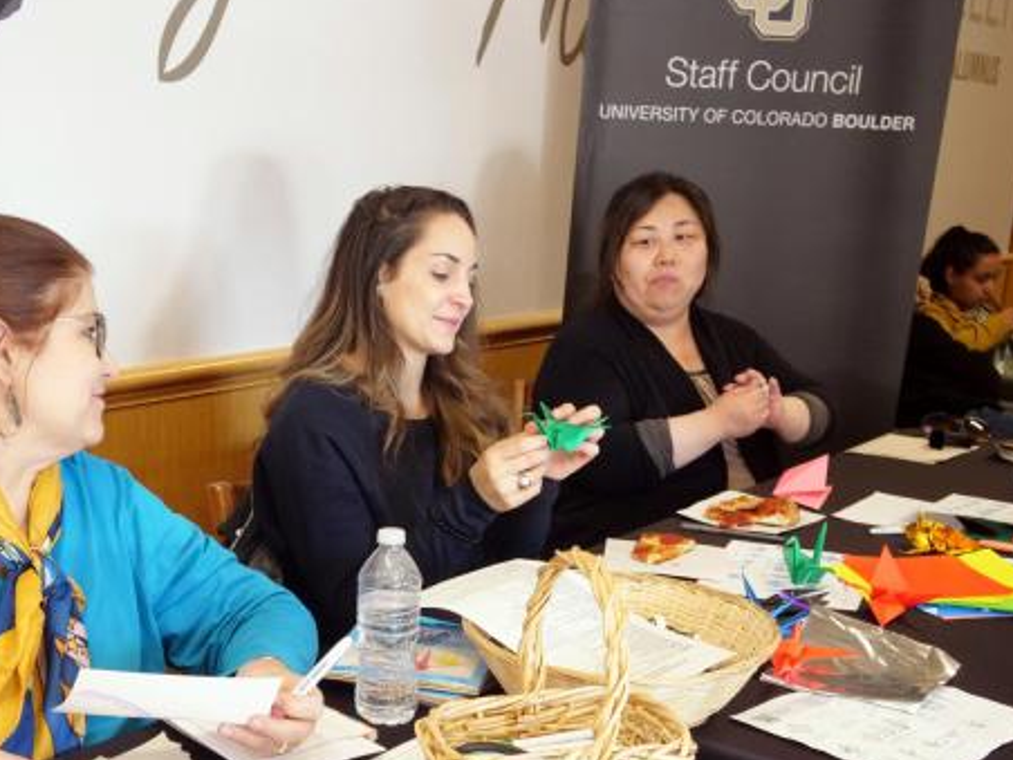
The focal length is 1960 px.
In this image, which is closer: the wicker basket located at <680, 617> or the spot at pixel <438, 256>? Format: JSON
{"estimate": "wicker basket located at <680, 617>"}
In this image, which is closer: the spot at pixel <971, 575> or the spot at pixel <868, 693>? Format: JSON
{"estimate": "spot at pixel <868, 693>"}
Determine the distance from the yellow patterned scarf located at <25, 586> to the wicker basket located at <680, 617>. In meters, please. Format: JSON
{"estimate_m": 0.71}
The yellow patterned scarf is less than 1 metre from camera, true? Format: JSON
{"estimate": false}
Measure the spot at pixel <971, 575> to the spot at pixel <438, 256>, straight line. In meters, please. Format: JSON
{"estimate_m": 0.79}
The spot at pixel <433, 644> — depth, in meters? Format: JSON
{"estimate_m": 2.17}
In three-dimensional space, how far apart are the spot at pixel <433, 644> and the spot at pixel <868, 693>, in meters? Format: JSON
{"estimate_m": 0.47}
